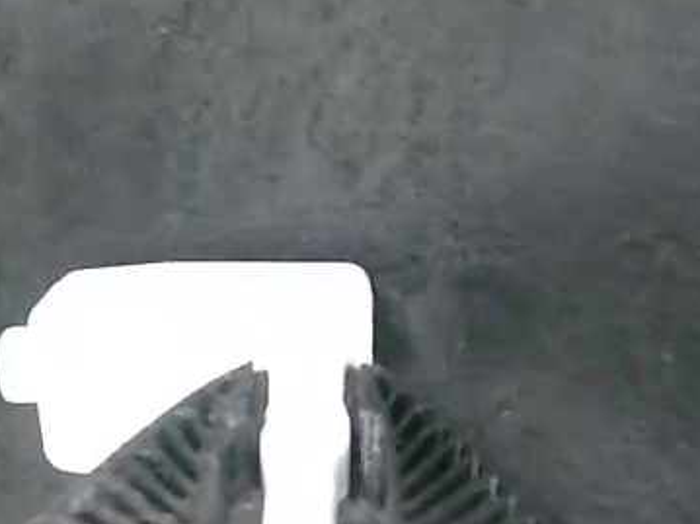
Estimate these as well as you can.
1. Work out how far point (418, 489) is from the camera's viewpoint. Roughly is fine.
Looks like 10 cm.
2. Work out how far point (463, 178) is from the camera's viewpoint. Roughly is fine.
Looks like 13 cm.
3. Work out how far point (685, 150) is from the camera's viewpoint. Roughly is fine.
Looks like 12 cm.
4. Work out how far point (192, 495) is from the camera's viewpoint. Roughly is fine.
Looks like 10 cm.
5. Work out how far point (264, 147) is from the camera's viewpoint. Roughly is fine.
Looks like 13 cm.
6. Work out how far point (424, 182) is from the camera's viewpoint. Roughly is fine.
Looks like 13 cm.
